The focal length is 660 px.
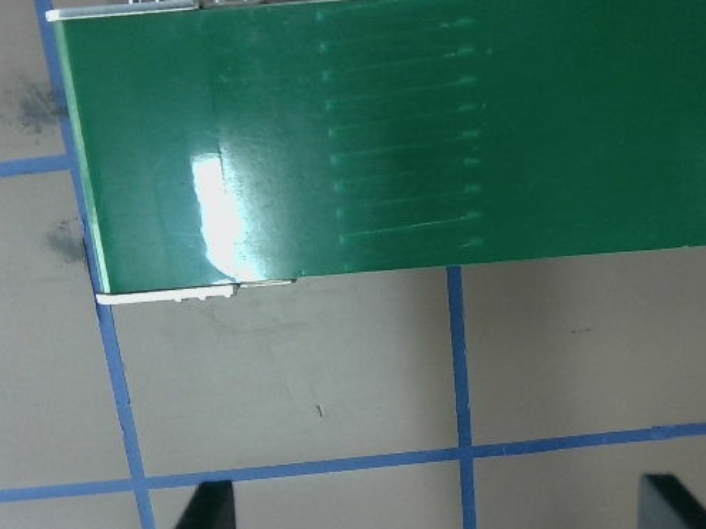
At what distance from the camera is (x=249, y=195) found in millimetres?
369

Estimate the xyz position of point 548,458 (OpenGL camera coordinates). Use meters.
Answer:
(0.144, -0.143, -0.486)

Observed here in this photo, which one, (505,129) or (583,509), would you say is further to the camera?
(583,509)

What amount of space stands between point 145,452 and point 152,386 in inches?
2.06

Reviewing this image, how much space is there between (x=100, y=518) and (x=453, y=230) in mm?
347

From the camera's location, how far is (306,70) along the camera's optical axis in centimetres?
35.4

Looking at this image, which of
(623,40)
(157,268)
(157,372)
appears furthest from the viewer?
(157,372)

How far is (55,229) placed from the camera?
1.474ft

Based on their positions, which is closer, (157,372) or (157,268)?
(157,268)

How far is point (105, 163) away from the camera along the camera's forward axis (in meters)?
0.367

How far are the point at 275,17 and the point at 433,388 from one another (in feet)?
0.890

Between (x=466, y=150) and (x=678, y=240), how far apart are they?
0.438 feet

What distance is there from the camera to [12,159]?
0.438m

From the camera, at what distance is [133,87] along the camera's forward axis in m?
0.357

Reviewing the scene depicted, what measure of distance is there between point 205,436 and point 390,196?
23.9cm

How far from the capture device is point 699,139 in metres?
0.357

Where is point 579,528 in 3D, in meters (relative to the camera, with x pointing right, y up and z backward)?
(0.173, -0.201, -0.501)

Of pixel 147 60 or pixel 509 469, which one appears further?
pixel 509 469

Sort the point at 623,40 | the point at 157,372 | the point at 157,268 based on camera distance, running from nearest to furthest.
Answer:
the point at 623,40, the point at 157,268, the point at 157,372

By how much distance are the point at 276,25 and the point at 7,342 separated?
0.966ft

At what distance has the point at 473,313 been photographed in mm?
459

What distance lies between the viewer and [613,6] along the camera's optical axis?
34.2 cm

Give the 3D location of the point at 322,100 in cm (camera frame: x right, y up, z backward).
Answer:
(-1.7, 8.9, -35.7)
